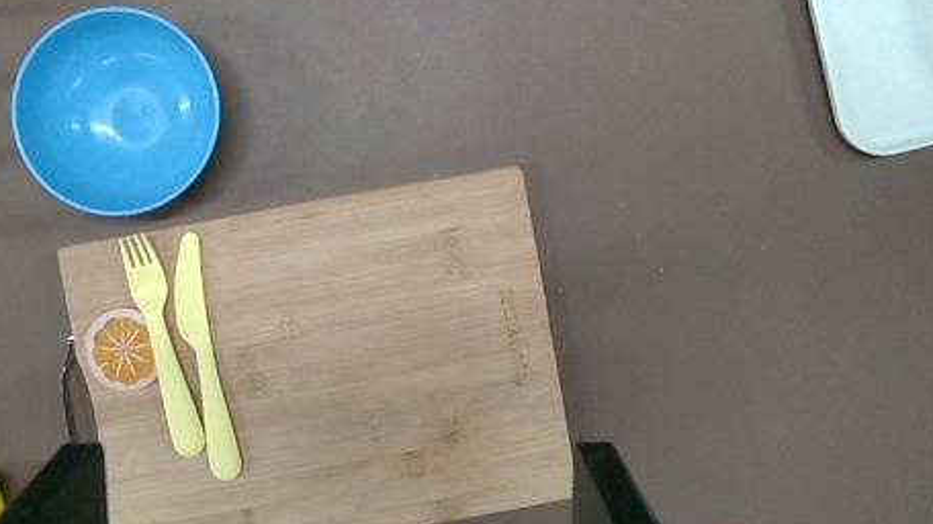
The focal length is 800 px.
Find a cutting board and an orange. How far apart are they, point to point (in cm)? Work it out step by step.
Cutting board: at (381, 336), depth ≈ 55.2 cm
Orange: at (119, 351), depth ≈ 54.9 cm
Offset in the image plane ≈ 18.2 cm
Depth offset = 55.2 − 54.9 = 0.3 cm
Distance = √(offset in the image plane² + depth offset²) = √(18.2² + 0.3²) = 18.2 cm
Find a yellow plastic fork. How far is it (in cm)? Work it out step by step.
Pixel: (146, 275)
Edge pixels: (135, 233), (191, 456)
Span in pixels = √((191 − 135)² + (456 − 233)²) = 230 px
Actual span ≈ 15.9 cm
Depth = focal length × actual span ÷ span in pixels = 800 × 15.9 ÷ 230 = 55.3 cm
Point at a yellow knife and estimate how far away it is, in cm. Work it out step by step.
Pixel: (191, 306)
Edge pixels: (180, 244), (226, 479)
Span in pixels = √((226 − 180)² + (479 − 244)²) = 239 px
Actual span ≈ 16.6 cm
Depth = focal length × actual span ÷ span in pixels = 800 × 16.6 ÷ 239 = 55.6 cm
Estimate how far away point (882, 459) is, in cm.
56.9
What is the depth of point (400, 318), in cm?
55.2
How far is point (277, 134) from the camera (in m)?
0.56
